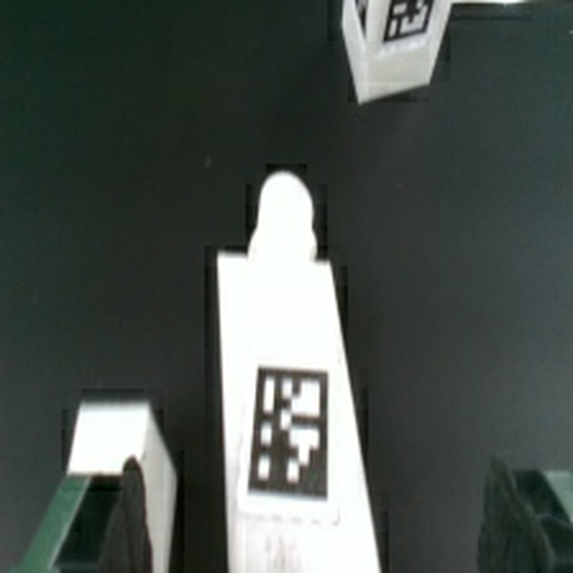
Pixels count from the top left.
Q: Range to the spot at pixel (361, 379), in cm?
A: roughly 14.6 cm
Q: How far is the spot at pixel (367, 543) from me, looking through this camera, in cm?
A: roughly 9.3 cm
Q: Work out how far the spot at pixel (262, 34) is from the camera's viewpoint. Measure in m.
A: roughly 0.219 m
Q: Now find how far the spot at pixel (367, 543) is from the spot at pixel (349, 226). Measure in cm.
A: roughly 9.2 cm
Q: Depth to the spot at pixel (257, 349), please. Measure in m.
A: roughly 0.113 m
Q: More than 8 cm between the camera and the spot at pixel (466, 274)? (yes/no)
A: yes
